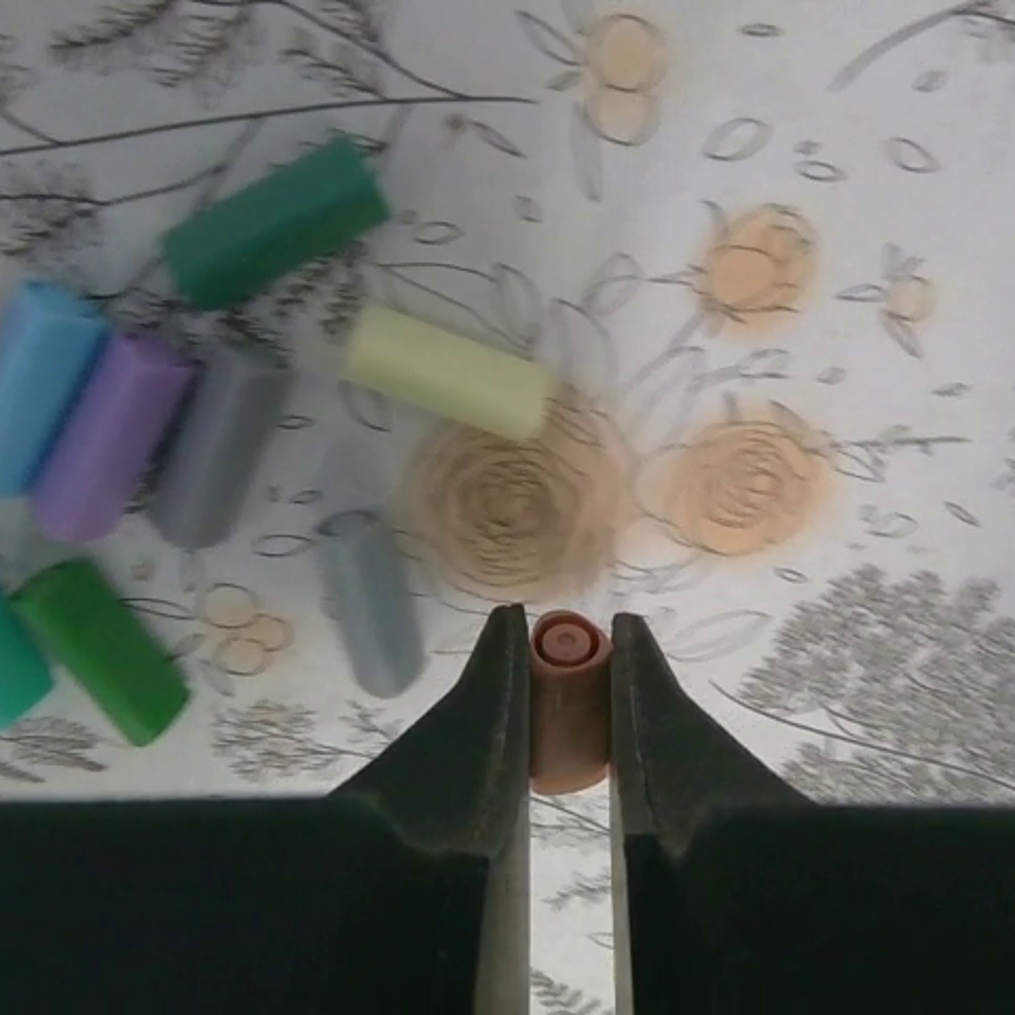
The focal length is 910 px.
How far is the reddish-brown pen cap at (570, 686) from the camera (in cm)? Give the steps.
True span ≈ 2.6 cm
Endpoints: (570, 612), (570, 791)
Apparent span = 791 − 612 = 179 px
Depth = focal length × true span ÷ apparent span = 910 × 2.6 ÷ 179 = 13.2 cm
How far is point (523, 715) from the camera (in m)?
0.104
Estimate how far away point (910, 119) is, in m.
0.145
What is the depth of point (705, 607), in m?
0.173
